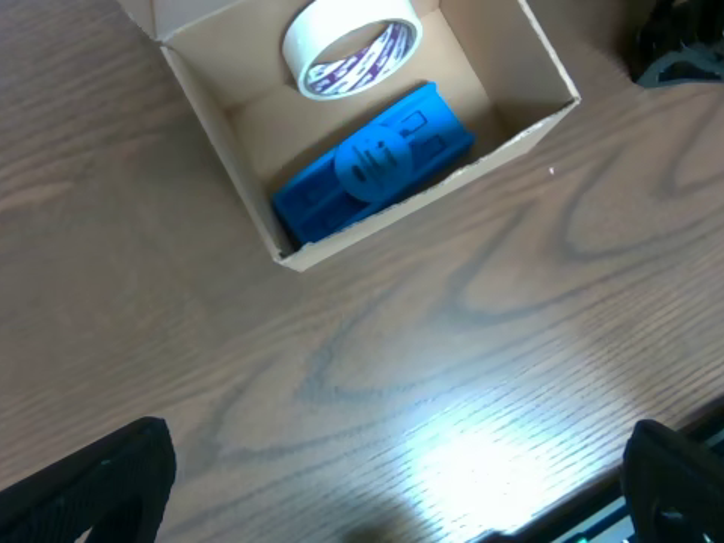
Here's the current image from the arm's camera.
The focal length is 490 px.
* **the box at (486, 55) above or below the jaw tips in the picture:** above
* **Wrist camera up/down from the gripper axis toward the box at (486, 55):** up
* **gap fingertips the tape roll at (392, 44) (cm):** 29.7
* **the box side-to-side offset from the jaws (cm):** right: 6.5
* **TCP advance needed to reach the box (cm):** 30.9
